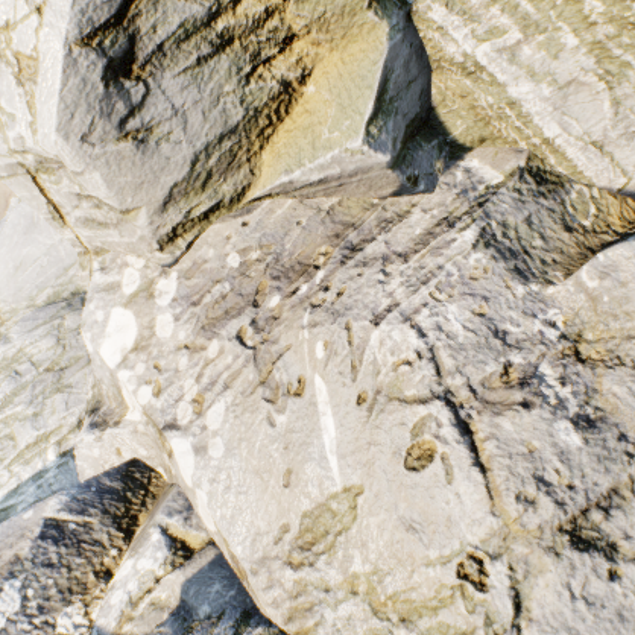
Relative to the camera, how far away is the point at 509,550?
5979mm

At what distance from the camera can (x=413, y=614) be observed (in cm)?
597

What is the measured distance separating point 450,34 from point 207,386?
6.43m

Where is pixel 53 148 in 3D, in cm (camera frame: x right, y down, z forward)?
(-365, -232, 668)

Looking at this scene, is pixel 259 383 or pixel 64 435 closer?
pixel 259 383

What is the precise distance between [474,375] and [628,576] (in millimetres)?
2992

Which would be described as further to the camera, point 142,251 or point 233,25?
point 142,251

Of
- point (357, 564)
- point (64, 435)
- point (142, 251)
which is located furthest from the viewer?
point (64, 435)

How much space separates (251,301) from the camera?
8021 millimetres

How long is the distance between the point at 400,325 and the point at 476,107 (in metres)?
4.01

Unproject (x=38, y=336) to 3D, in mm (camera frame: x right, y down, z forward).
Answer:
(-7051, 499, 11987)

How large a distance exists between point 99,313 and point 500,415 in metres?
6.80

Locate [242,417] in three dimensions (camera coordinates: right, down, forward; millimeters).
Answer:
(-1160, 1533, 7319)

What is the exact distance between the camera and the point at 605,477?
642 cm

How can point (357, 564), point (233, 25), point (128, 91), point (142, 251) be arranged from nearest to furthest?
point (357, 564), point (128, 91), point (233, 25), point (142, 251)

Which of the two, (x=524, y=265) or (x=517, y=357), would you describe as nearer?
(x=517, y=357)

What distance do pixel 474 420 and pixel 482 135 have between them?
4.80m

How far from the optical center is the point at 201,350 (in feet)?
25.9

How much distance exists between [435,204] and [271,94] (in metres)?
3.17

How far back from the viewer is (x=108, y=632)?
6.58 meters

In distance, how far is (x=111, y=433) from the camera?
26.4 feet

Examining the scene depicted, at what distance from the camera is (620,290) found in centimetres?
708

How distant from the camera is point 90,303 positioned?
868cm
